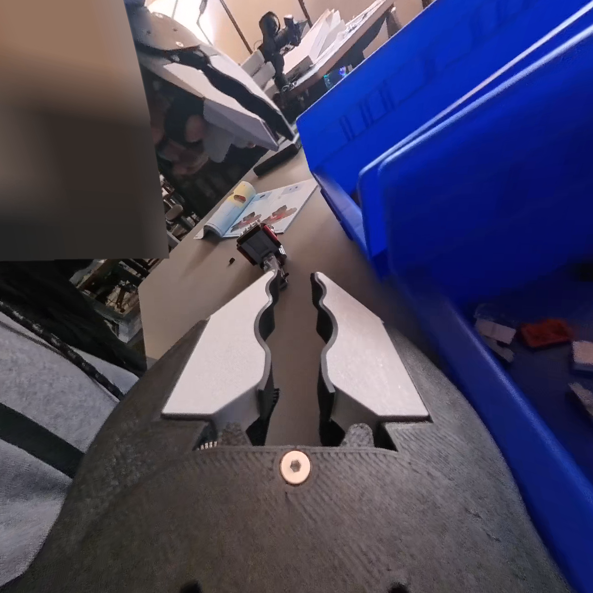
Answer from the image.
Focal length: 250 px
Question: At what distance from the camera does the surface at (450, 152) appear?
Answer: 9.7 centimeters.

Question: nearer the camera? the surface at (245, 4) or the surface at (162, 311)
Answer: The surface at (162, 311).

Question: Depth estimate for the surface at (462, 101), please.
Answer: 9.8 centimeters.

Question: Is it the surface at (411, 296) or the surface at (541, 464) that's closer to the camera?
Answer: The surface at (541, 464).

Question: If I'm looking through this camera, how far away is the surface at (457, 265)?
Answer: 12.9 centimeters.

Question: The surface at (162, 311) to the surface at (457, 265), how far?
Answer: 45.8 centimeters.

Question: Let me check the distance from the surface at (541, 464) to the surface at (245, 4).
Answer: 628.4 centimeters.

